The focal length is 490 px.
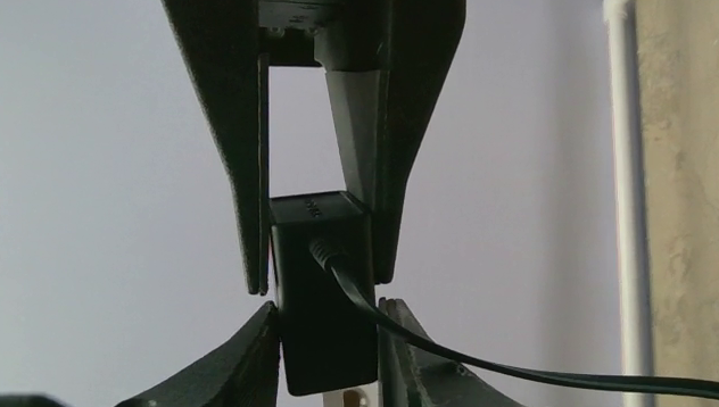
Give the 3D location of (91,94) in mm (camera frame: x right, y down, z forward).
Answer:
(-379, -153, 700)

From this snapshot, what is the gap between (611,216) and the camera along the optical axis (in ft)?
2.260

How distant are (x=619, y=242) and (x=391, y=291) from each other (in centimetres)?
31.9

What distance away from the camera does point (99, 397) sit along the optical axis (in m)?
0.596

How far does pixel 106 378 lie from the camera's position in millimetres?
601

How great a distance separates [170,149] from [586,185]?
59.3 centimetres

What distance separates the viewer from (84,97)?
2.291ft

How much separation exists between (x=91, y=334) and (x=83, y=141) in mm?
264

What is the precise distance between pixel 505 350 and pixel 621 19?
528 mm

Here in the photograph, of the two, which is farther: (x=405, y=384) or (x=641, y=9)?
(x=641, y=9)

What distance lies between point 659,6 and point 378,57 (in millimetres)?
728

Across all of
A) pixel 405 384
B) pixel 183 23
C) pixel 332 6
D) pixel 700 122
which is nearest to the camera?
pixel 405 384

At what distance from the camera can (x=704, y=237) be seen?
1.751ft

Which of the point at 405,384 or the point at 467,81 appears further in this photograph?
the point at 467,81

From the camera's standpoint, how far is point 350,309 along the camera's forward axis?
12.1 cm

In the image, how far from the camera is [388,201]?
0.420 ft

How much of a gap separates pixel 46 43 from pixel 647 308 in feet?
2.989

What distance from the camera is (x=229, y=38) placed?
110mm

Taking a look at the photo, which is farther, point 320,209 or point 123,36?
point 123,36

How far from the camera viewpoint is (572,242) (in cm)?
67.8

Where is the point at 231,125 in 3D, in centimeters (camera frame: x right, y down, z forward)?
(-2.9, -1.8, 11.4)

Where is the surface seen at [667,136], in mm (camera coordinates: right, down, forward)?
(397, -85, 625)

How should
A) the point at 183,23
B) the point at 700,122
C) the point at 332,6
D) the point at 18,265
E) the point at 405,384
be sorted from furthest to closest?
the point at 18,265, the point at 700,122, the point at 332,6, the point at 183,23, the point at 405,384
